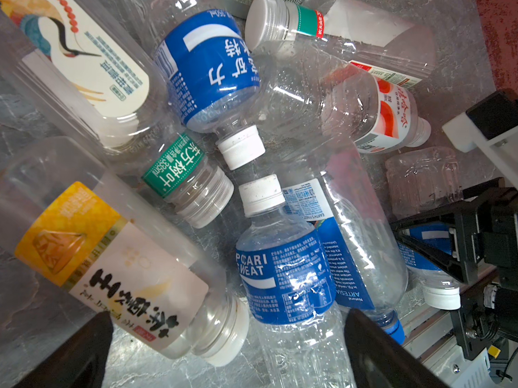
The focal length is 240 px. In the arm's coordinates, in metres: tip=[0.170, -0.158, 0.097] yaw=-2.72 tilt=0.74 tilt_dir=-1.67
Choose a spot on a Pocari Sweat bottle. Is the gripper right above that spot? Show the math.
Pocari Sweat bottle: pixel (192, 40)
Going straight down, the gripper lands at: (199, 302)
Error right in the image ≈ -0.008 m
Error up in the image ≈ 0.138 m
Image right, in the arm's axes = (cos(yaw), sin(yaw)) = (cos(-2.72), sin(-2.72)) = (-0.912, -0.409)
Image up, in the arm's axes = (-sin(yaw), cos(yaw)) = (0.409, -0.912)
Move = error right * image right + error up * image up = -0.008 * (-0.912, -0.409) + 0.138 * (0.409, -0.912) = (0.064, -0.123) m
Target = tip + move = (0.170, -0.158) + (0.064, -0.123) = (0.234, -0.281) m
Length of the move = sqrt(0.064^2 + (-0.123)^2) = 0.139 m
Lined up (within 0.02 m)? 0.139 >= 0.02, so no
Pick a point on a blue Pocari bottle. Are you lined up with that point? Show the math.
Blue Pocari bottle: pixel (283, 265)
Going straight down, the gripper lands at: (199, 302)
Error right in the image ≈ 0.054 m
Error up in the image ≈ 0.014 m
Image right, in the arm's axes = (cos(yaw), sin(yaw)) = (cos(-2.72), sin(-2.72)) = (-0.912, -0.409)
Image up, in the arm's axes = (-sin(yaw), cos(yaw)) = (0.409, -0.912)
Move = error right * image right + error up * image up = 0.054 * (-0.912, -0.409) + 0.014 * (0.409, -0.912) = (-0.044, -0.035) m
Target = tip + move = (0.170, -0.158) + (-0.044, -0.035) = (0.126, -0.193) m
Length of the move = sqrt((-0.044)^2 + (-0.035)^2) = 0.056 m
Lined up (within 0.02 m)? 0.056 >= 0.02, so no
